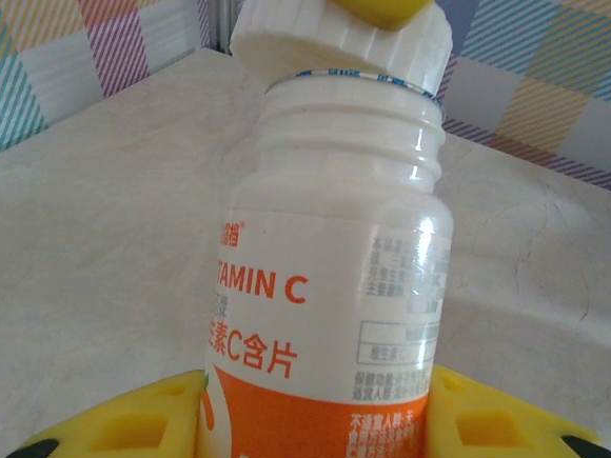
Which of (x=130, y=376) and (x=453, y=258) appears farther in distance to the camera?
(x=453, y=258)

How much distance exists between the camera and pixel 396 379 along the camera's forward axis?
0.067 meters

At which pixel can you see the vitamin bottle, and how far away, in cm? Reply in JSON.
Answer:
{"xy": [331, 299], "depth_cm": 6.4}

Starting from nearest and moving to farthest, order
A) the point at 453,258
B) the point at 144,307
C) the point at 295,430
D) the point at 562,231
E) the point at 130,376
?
the point at 295,430 < the point at 130,376 < the point at 144,307 < the point at 453,258 < the point at 562,231

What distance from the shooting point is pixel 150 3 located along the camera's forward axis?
55.6 cm

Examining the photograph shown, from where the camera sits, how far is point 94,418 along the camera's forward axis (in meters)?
0.069

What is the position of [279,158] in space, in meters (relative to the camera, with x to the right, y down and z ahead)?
(-0.004, -0.012, 0.069)

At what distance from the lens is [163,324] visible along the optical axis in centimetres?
31.4

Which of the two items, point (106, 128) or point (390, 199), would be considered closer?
point (390, 199)

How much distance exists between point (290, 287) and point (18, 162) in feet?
1.541

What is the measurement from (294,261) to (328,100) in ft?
0.085

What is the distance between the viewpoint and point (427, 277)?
7.0cm

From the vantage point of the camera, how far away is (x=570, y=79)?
53.0 centimetres

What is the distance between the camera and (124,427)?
0.068 m

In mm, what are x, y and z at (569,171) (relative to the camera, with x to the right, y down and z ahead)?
(380, -84, 594)

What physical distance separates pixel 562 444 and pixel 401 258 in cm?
3.9

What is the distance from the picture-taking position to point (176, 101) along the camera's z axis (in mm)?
543

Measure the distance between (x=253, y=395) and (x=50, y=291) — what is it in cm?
32.4
